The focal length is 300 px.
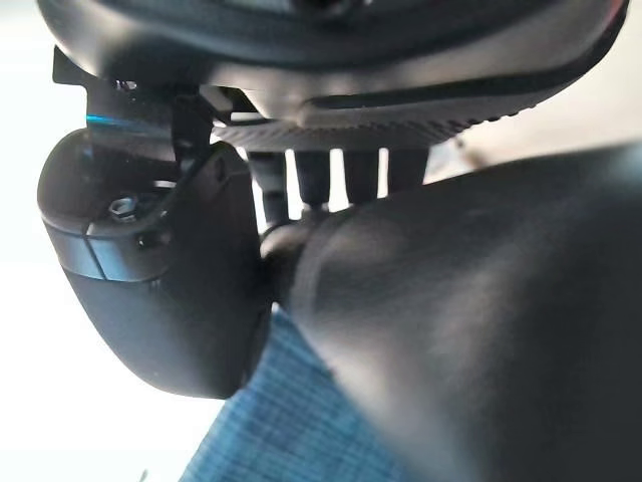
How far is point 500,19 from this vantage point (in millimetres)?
44

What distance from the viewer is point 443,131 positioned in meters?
0.076

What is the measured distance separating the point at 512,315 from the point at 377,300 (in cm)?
2.2

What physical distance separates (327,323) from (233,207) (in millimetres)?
34

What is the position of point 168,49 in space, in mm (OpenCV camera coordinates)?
(-22, -30, 45)

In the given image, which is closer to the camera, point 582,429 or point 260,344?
point 582,429

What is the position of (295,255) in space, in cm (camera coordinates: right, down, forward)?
(-0.7, 0.1, 8.1)

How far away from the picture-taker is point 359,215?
0.071 m

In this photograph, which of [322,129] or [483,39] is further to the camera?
[322,129]

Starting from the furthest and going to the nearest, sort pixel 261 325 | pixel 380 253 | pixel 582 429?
1. pixel 261 325
2. pixel 380 253
3. pixel 582 429

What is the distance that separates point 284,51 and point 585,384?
0.195ft

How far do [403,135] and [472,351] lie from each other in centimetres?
5.7

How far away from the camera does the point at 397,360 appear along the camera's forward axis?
0.165 ft

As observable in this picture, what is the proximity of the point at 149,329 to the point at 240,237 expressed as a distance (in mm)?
28

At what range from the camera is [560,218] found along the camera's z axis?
0.045 m

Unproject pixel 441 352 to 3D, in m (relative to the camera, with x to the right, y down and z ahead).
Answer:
(0.019, 0.016, 0.046)

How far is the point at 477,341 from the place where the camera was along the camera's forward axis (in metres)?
0.044

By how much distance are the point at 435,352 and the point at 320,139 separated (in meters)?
0.060

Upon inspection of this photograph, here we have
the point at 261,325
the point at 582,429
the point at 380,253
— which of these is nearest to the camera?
the point at 582,429

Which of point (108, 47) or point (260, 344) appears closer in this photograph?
point (108, 47)

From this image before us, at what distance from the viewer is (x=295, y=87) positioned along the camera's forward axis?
5.3 cm

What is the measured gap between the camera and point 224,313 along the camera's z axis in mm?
74

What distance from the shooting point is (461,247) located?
0.168 feet
